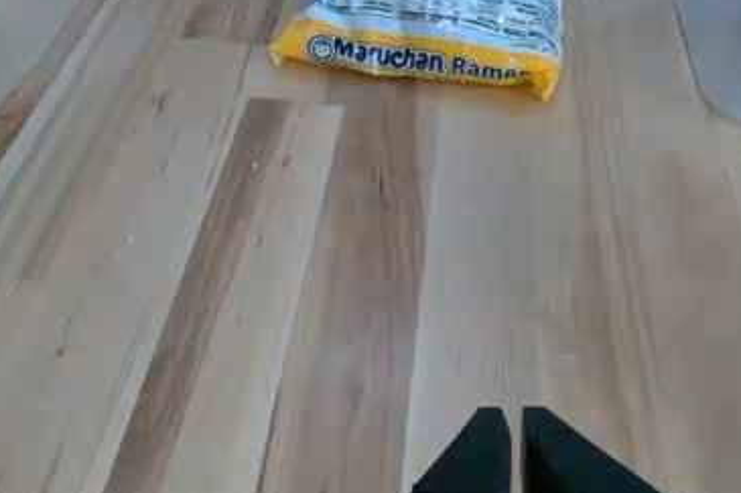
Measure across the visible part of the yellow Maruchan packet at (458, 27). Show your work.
Real size ≈ 13.1 cm
Endpoints: (287, 27), (561, 27)
Size in the image = 561 − 287 = 274 px
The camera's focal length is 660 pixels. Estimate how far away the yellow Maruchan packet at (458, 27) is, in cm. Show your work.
Distance from the camera = focal length × real size ÷ size in the image = 660 × 13.1 ÷ 274 = 31.6 cm
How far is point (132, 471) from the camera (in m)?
0.20
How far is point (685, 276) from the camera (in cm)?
26.5
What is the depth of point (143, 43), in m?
0.32
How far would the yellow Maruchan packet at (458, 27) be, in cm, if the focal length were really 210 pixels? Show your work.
Distance from the camera = focal length × real size ÷ size in the image = 210 × 13.1 ÷ 274 = 10.0 cm
